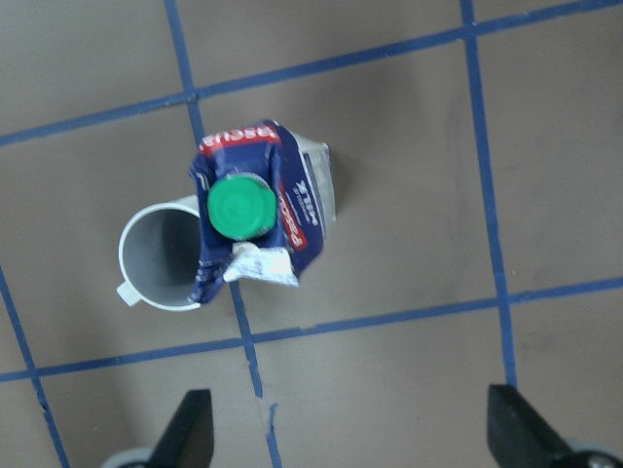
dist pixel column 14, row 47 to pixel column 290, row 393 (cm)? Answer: about 41.5 cm
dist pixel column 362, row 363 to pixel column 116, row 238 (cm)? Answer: about 26.8 cm
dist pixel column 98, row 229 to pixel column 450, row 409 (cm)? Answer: about 38.4 cm
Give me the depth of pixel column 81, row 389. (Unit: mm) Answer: about 476 mm
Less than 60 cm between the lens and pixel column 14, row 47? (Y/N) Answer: Y
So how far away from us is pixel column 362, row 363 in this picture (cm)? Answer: about 43.8 cm
